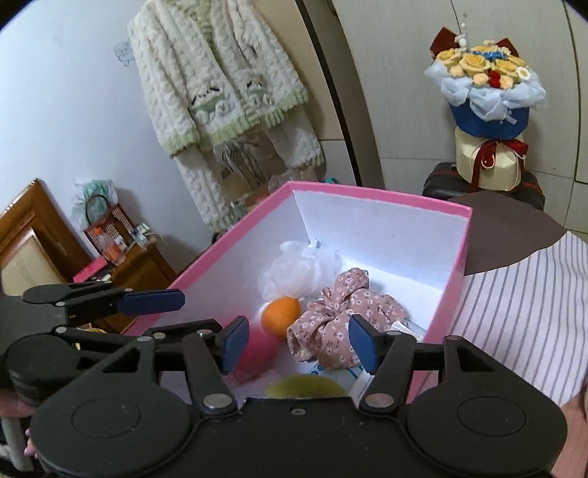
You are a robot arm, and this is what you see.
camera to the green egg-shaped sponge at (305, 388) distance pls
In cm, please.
The camera sees the green egg-shaped sponge at (305, 388) at a depth of 17 cm.
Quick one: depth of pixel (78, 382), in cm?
From the viewpoint of this photo, pixel (78, 382) is 5 cm away.
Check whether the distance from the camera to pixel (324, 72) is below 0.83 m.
Yes
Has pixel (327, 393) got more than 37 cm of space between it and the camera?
No
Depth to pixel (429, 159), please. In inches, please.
From the viewpoint of this photo, pixel (429, 159) is 31 in away.
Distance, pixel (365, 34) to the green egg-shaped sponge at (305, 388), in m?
In the real scene, pixel (365, 34) and the green egg-shaped sponge at (305, 388) are separated by 0.88 m, point to point.
